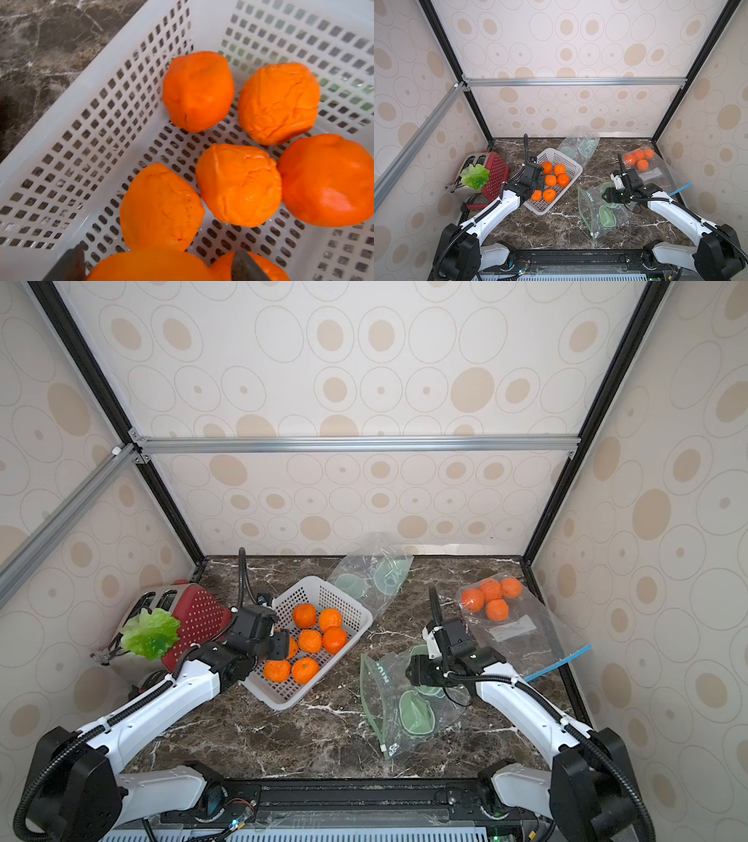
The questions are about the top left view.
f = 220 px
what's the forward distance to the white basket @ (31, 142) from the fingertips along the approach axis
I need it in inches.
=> 2.9
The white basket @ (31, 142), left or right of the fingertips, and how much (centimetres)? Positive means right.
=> -8.5
